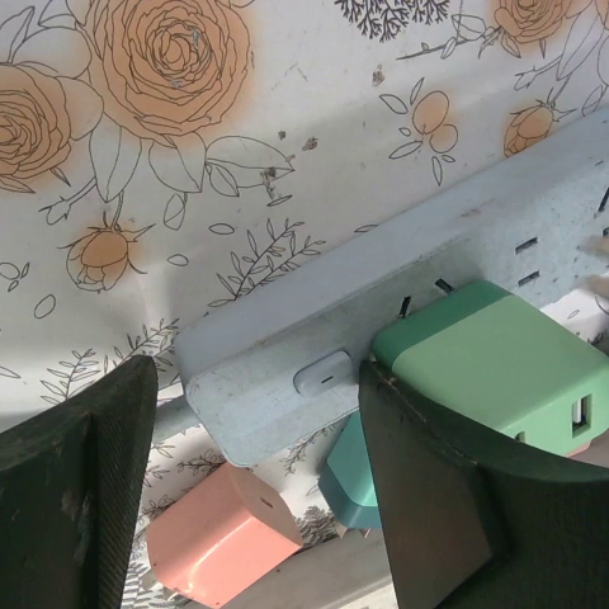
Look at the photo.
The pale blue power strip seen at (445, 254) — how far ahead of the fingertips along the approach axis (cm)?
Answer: 1.9 cm
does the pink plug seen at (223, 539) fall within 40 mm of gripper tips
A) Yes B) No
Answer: B)
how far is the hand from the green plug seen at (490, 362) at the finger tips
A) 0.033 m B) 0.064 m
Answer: B)
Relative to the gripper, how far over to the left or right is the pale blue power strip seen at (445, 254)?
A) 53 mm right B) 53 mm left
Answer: A)
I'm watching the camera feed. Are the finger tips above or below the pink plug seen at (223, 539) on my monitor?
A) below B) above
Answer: B)
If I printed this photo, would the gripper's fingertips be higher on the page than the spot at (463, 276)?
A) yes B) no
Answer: B)
